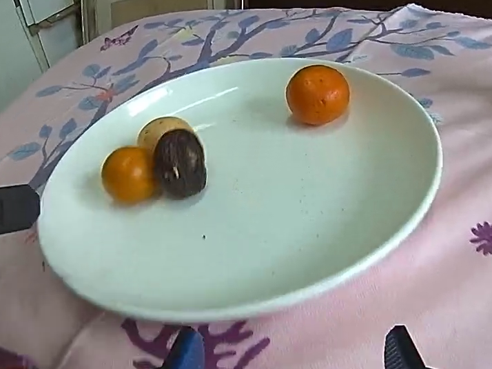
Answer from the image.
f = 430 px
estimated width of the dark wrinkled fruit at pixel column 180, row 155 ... 0.032 m
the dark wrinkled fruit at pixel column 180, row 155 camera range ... 0.249 m
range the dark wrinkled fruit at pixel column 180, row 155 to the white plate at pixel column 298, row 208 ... 0.079 m
